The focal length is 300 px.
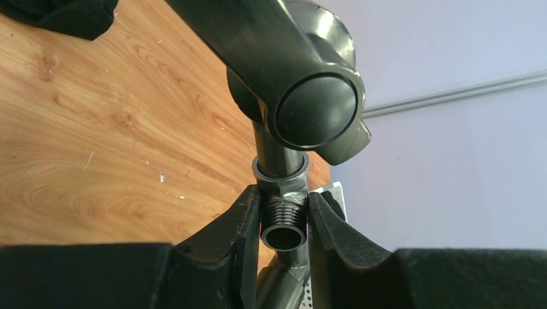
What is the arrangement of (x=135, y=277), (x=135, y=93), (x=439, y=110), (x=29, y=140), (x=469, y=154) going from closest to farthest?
1. (x=135, y=277)
2. (x=29, y=140)
3. (x=135, y=93)
4. (x=469, y=154)
5. (x=439, y=110)

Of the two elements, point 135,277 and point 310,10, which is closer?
point 135,277

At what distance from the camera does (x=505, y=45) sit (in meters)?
0.784

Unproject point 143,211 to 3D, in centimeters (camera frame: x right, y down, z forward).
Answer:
(-15.5, 6.9, 36.6)

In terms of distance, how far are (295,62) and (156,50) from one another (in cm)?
39.7

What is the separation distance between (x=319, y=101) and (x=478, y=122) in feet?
3.282

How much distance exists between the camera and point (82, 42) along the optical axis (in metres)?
0.334

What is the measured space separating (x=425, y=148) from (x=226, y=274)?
3.275 ft

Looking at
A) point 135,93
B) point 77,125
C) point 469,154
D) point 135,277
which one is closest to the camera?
point 135,277

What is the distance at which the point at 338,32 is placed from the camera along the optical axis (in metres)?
0.092

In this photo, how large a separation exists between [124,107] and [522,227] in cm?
91.2

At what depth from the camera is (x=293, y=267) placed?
16.6 centimetres

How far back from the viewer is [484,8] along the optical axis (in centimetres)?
70.0

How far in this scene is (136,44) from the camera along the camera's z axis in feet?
1.298

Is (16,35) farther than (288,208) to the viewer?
Yes

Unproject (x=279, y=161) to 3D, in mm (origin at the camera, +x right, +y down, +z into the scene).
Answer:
(2, 3, 124)

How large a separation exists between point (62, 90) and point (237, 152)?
290mm

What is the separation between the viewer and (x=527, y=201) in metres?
0.740

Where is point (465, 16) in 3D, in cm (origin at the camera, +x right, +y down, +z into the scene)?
(47.2, -34.0, 72.1)

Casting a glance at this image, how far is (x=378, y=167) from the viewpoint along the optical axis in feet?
3.229

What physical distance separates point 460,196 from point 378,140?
1.014ft

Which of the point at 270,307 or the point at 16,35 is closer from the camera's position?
the point at 270,307

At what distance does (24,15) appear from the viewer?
0.929 feet
